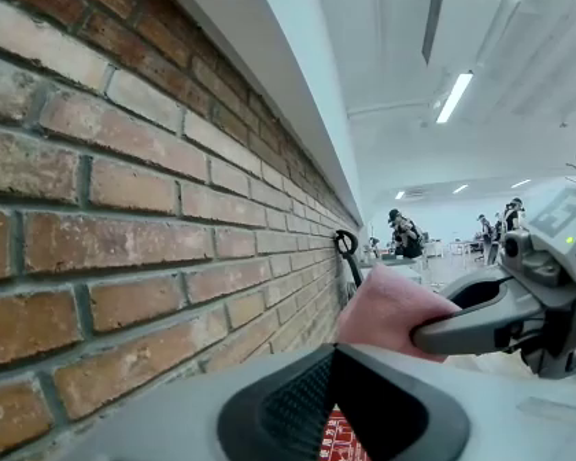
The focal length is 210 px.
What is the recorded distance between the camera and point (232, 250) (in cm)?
36.7

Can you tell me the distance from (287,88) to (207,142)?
252 millimetres

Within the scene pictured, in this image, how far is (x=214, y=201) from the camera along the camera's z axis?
0.344 m

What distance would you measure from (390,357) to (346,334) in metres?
0.078

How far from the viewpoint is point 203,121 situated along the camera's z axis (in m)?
0.330

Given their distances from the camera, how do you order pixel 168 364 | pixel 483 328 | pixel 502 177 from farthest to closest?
pixel 502 177
pixel 168 364
pixel 483 328

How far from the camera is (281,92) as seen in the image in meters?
0.466

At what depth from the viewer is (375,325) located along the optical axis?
0.145m

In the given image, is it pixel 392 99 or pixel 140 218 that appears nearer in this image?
pixel 140 218

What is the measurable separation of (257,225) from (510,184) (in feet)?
18.075

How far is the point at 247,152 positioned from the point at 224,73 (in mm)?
178

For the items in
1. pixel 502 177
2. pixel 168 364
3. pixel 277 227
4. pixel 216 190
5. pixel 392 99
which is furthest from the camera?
pixel 502 177

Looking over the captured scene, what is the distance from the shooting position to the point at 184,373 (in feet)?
0.724

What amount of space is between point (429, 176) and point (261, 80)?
4111 millimetres

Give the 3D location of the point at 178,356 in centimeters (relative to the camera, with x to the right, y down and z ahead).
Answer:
(-14.0, 15.0, 22.3)

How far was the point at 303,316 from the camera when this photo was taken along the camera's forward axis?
62.4cm

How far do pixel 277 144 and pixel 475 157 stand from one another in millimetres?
4349

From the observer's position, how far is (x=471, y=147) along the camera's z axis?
9.335 ft

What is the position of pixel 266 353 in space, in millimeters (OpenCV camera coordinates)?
(-52, 257, 399)

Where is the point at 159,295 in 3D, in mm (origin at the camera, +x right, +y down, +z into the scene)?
(-152, 73, 224)

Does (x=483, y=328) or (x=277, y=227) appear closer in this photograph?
(x=483, y=328)

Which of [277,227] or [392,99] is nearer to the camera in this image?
[277,227]

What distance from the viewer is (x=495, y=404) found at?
31 mm
